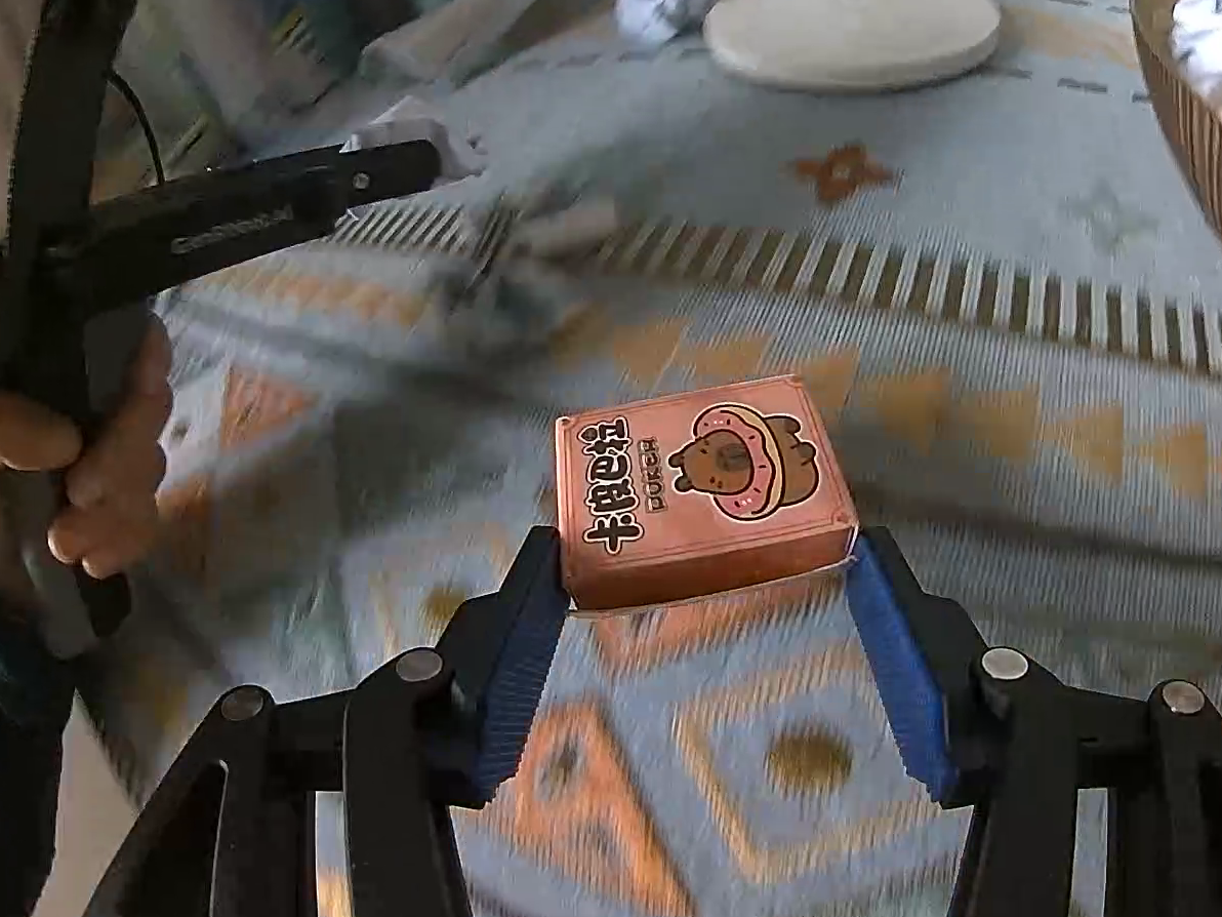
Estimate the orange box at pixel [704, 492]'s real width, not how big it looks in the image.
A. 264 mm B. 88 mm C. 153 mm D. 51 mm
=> D.
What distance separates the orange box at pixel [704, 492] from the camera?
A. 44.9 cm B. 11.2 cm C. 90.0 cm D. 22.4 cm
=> B.
